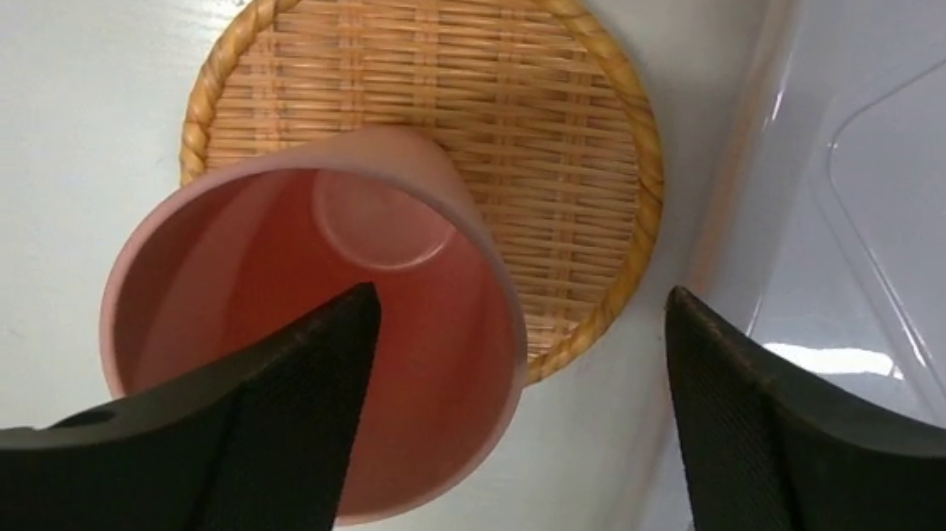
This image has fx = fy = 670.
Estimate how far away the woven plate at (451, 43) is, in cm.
23.9
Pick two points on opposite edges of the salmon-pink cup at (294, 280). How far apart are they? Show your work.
True size ≈ 8.5 cm
Edge pixels: (161, 205), (515, 404)
Size in pixels = √((515 − 161)² + (404 − 205)²) = 406 px
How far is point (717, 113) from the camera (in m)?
0.263
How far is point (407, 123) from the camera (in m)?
0.253
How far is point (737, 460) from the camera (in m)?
0.089
